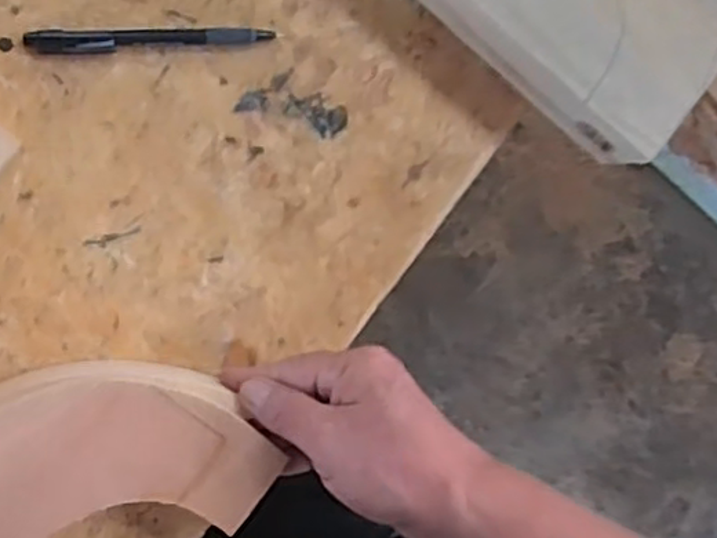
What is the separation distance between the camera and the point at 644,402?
152.3 centimetres

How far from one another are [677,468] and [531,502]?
1264 mm

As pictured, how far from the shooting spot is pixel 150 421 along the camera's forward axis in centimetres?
42.6

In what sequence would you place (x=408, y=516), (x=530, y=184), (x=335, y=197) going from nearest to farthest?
1. (x=408, y=516)
2. (x=335, y=197)
3. (x=530, y=184)

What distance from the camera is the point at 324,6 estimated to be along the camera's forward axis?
492mm

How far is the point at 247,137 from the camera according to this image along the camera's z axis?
1.592 feet

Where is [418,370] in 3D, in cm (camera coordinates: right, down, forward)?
(8.7, 16.1, 139.3)

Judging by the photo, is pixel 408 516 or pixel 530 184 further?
pixel 530 184

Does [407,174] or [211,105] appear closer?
[211,105]

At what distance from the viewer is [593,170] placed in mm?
1471

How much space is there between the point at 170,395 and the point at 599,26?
0.305 metres

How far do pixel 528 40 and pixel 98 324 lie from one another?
28.3 cm

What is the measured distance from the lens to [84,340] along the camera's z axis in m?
0.464

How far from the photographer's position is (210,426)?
436 millimetres

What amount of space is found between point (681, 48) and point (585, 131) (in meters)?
0.065

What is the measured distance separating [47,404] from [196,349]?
0.103 meters

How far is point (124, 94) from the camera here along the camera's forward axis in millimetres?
459

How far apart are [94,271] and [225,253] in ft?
0.249

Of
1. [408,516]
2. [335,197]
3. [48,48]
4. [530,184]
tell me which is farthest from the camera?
[530,184]

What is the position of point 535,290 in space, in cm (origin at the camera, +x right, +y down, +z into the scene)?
(26.5, 3.4, 141.4)

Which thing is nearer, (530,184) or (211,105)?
(211,105)

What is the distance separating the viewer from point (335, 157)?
0.501 metres

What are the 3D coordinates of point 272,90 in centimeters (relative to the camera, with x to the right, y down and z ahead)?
(-5.1, -10.2, 48.8)
